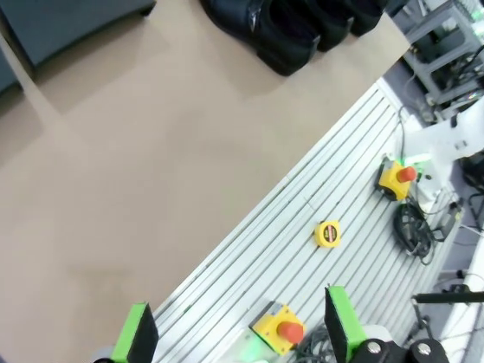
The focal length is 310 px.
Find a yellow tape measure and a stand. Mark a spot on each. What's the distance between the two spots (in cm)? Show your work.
Yellow tape measure: pixel (329, 234), depth: about 67.2 cm
Stand: pixel (44, 26), depth: about 32.4 cm
Difference across the image: about 56.3 cm
Depth difference = 67.2 - 32.4 = 34.8 cm
Total distance = sqrt(difference across the image^2 + depth difference^2) = sqrt(56.3^2 + 34.8^2) = 66.2 cm
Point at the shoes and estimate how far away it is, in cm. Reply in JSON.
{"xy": [304, 26], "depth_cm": 48.6}
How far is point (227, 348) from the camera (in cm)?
57.3
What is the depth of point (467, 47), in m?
1.64
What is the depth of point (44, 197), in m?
0.37
